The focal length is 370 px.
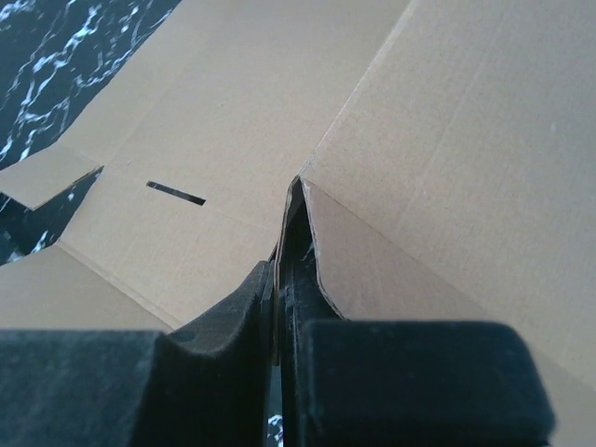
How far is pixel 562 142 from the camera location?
9.46 inches

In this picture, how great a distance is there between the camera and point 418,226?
24.5cm

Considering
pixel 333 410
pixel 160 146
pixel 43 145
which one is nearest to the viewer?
pixel 333 410

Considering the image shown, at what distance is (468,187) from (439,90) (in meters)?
0.07

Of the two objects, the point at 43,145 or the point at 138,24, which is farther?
the point at 43,145

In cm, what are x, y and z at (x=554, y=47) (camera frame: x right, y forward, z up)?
(17.1, 24.1, 11.9)

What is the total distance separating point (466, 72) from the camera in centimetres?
25.1

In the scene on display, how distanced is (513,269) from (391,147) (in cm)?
11.4

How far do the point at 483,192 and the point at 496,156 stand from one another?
0.084 ft

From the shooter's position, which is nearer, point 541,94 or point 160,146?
point 541,94

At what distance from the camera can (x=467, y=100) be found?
0.25 m

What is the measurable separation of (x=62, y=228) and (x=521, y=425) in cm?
47.1

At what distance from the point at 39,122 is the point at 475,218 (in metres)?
0.48

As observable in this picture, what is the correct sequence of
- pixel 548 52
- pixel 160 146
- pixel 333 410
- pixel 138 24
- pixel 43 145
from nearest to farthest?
pixel 333 410 < pixel 548 52 < pixel 160 146 < pixel 138 24 < pixel 43 145

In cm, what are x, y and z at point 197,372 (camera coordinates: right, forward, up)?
(-1.3, 4.7, -1.9)

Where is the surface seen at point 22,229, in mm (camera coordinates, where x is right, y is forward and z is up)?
(-327, 429, -3)

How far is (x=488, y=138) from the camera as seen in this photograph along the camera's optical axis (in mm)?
246

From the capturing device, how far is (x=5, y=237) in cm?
43.8

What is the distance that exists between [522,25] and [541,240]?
0.15 m

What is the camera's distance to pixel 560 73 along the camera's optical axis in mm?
241

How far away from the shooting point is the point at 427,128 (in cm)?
25.1

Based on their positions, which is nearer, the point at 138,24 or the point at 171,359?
the point at 171,359

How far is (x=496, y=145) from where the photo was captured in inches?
9.66
